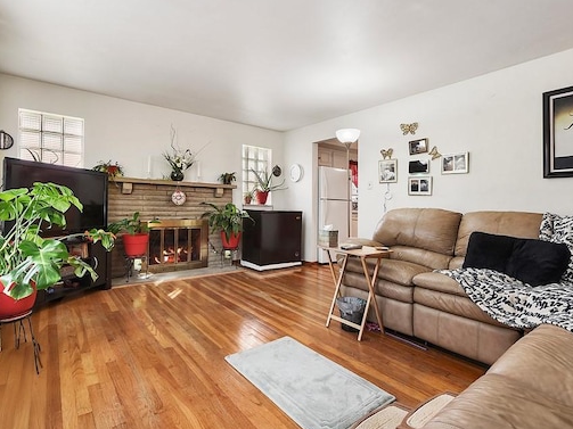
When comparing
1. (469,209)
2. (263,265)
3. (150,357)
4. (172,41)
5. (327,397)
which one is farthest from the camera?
(263,265)

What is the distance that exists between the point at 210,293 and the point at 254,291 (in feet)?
1.79

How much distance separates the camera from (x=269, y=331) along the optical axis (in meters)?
2.54

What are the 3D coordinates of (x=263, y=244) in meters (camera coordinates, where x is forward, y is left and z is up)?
(4.79, 0.39, -0.48)

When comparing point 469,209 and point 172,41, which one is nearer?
point 172,41

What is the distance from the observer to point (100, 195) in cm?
348

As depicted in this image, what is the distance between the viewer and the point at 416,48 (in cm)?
272

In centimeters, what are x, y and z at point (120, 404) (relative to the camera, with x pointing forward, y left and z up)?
(155, 89, -101)

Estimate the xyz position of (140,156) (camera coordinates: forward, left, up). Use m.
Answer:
(4.21, 2.19, 0.87)

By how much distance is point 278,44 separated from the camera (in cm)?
262

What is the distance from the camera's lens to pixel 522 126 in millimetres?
3064

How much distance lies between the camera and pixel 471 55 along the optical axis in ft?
9.40

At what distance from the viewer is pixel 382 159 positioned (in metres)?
4.23

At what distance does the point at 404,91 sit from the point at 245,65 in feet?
6.77

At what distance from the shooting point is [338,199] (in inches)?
222

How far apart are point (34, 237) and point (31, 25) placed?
183 cm

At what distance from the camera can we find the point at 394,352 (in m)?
2.29

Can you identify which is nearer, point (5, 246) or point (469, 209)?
point (5, 246)

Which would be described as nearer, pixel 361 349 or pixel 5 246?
pixel 5 246

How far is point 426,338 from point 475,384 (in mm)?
1423

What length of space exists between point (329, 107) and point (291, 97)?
0.73m

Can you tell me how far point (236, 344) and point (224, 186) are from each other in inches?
123

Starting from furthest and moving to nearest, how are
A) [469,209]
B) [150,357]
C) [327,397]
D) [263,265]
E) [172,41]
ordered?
1. [263,265]
2. [469,209]
3. [172,41]
4. [150,357]
5. [327,397]
